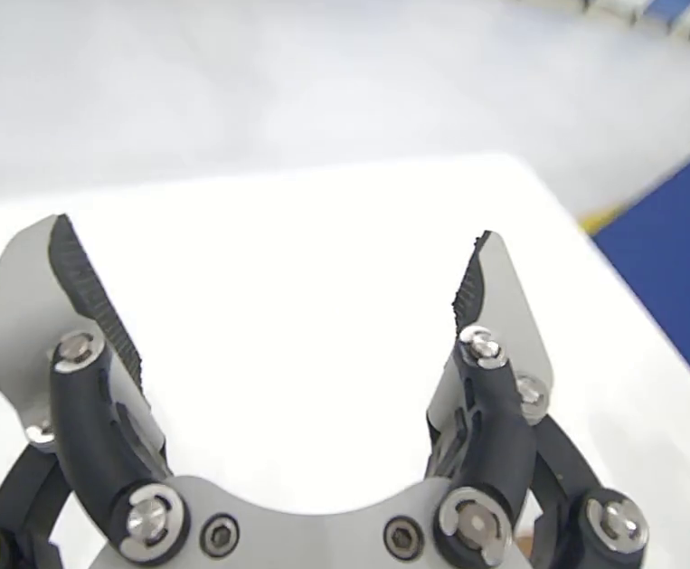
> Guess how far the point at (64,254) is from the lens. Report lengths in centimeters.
8.7 cm
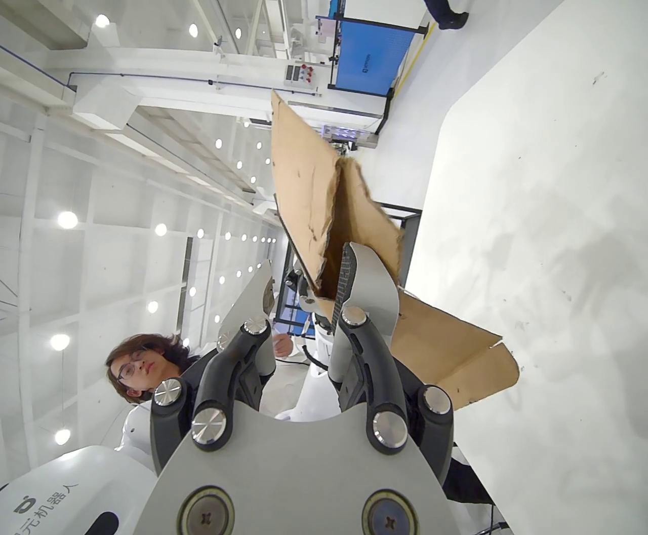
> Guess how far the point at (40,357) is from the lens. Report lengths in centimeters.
233.5 cm
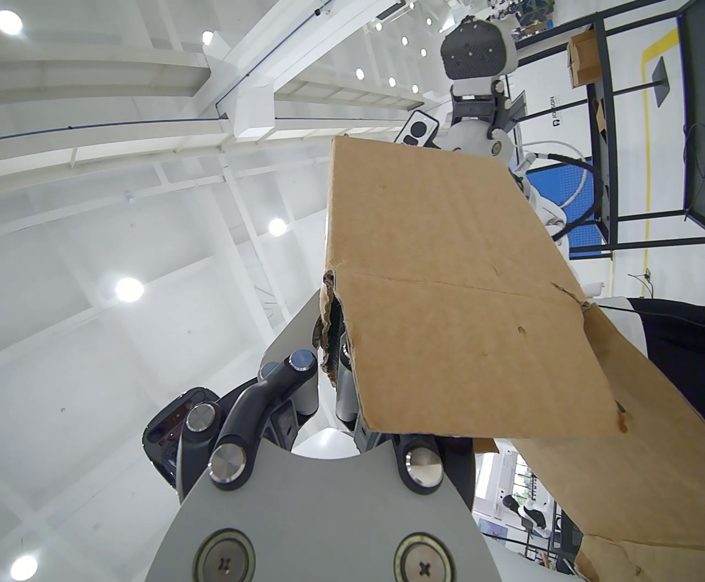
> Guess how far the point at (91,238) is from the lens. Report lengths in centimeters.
241.9 cm
